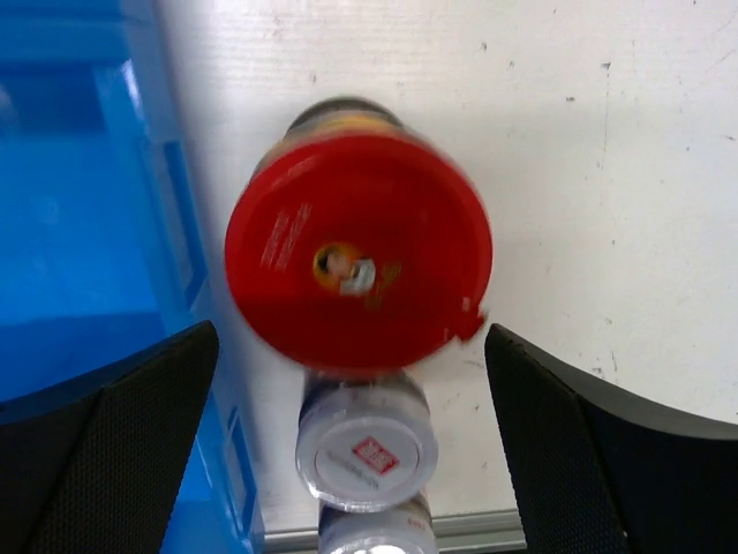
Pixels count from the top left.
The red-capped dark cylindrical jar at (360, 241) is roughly 6.6 centimeters across.
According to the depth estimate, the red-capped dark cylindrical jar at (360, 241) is 10.4 centimeters from the camera.
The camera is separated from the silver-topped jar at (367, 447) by 18.4 centimeters.
